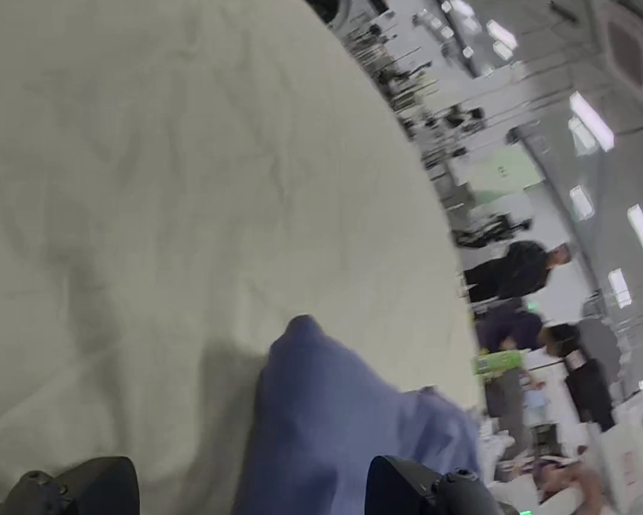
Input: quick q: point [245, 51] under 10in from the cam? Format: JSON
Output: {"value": false}
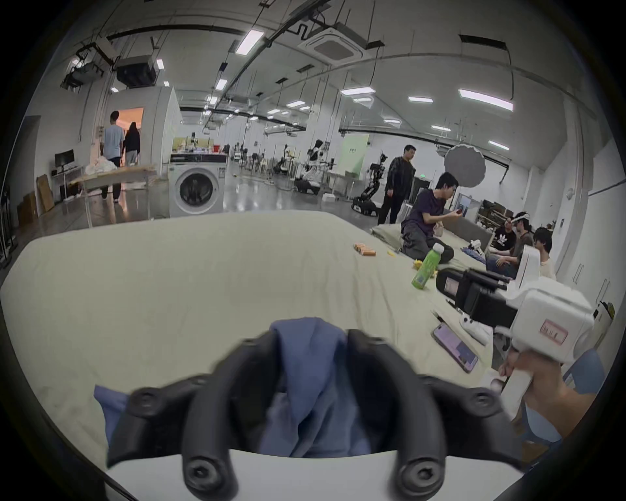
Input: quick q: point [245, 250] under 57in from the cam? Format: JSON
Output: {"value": true}
